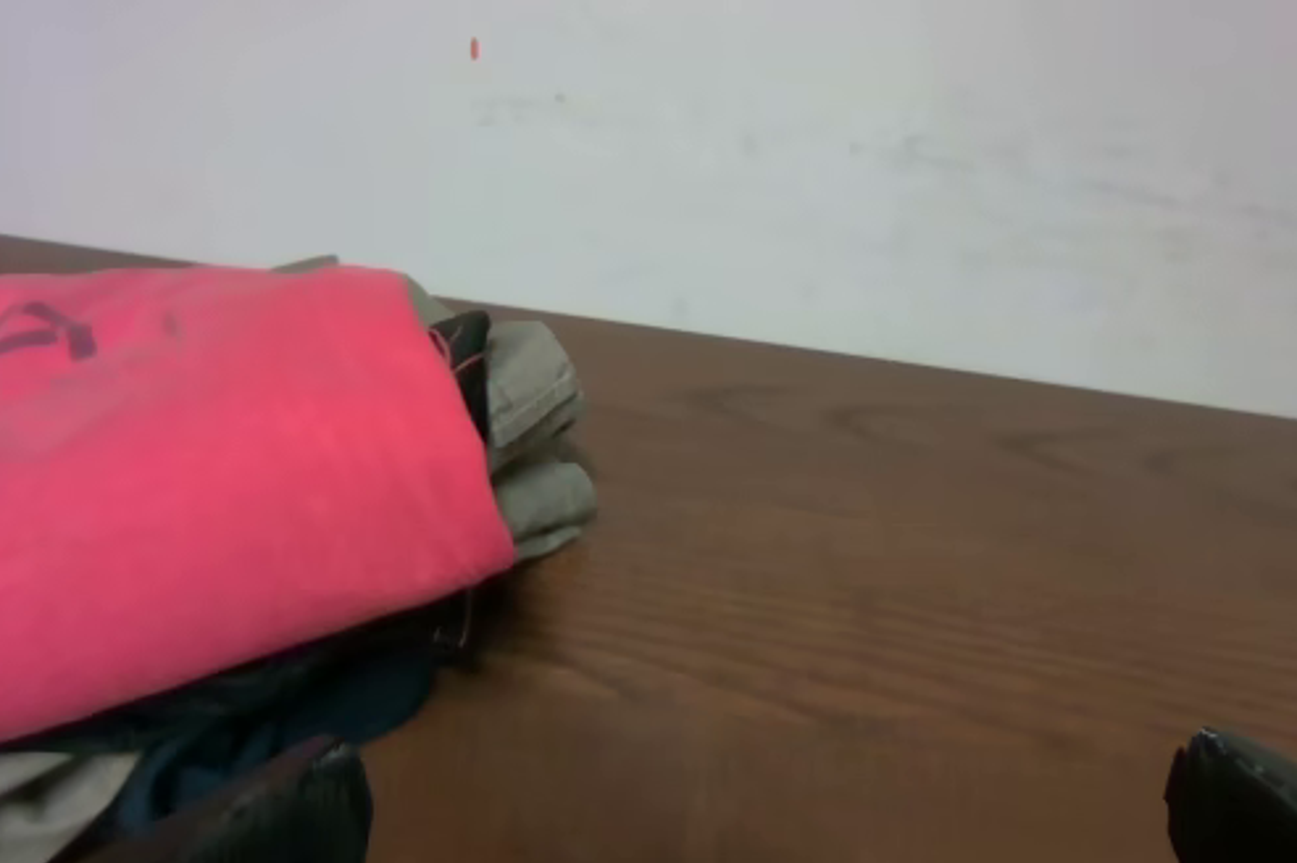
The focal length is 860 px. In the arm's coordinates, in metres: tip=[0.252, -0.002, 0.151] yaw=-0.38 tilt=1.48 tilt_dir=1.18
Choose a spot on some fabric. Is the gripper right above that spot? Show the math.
Fabric: at (206, 495)
Where the gripper would land: below the picture
Error right in the picture ≈ -0.130 m
Error up in the picture ≈ 0.108 m
Picture right, in the arm's axes = (cos(yaw), sin(yaw)) = (cos(-0.38), sin(-0.38)) = (0.929, -0.371)
Picture up, in the arm's axes = (-sin(yaw), cos(yaw)) = (0.371, 0.929)
Move = error right × picture right + error up × picture up = -0.130 × (0.929, -0.371) + 0.108 × (0.371, 0.929) = (-0.081, 0.149) m
New position = tip + move = (0.252, -0.002) + (-0.081, 0.149) = (0.171, 0.147) m
Length of the move = √((-0.081)² + 0.149²) = 0.170 m
Lined up (within 0.02 m)? 0.170 ≥ 0.02, so no
